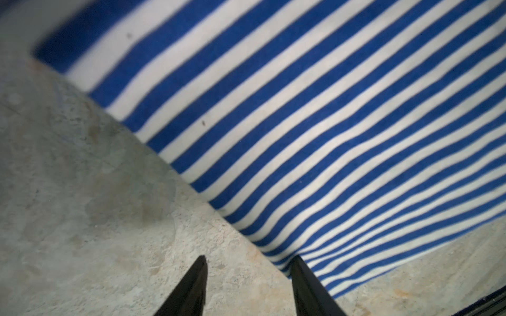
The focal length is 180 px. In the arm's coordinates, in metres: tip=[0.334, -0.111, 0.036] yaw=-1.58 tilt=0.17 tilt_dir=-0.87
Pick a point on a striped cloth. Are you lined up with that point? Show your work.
Striped cloth: pixel (324, 113)
Spot straight below the gripper: (242, 223)
Error right in the picture ≈ 0.030 m
Error up in the picture ≈ 0.072 m
Picture right, in the arm's axes = (cos(yaw), sin(yaw)) = (cos(-1.58), sin(-1.58)) = (-0.009, -1.000)
Picture up, in the arm's axes = (-sin(yaw), cos(yaw)) = (1.000, -0.009)
Move = error right * picture right + error up * picture up = 0.030 * (-0.009, -1.000) + 0.072 * (1.000, -0.009) = (0.072, -0.031) m
Goal = tip + move = (0.334, -0.111) + (0.072, -0.031) = (0.406, -0.142) m
Length of the move = sqrt(0.072^2 + (-0.031)^2) = 0.078 m
Lined up (within 0.02 m)? 0.078 >= 0.02, so no
